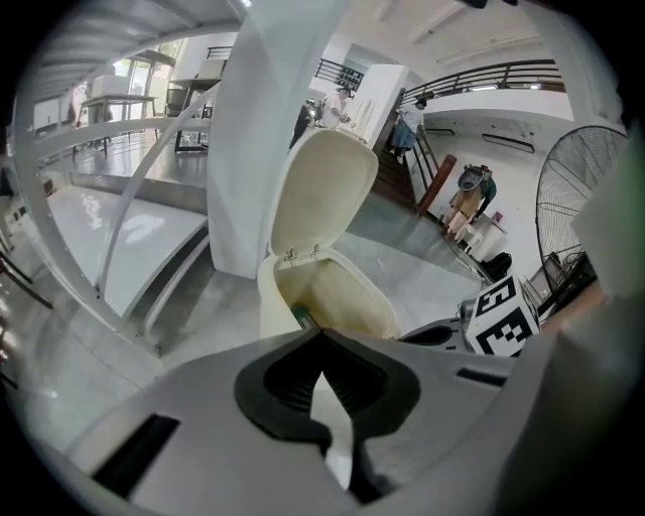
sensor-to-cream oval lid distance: 26 centimeters
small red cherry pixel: not visible
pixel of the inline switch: not in this picture
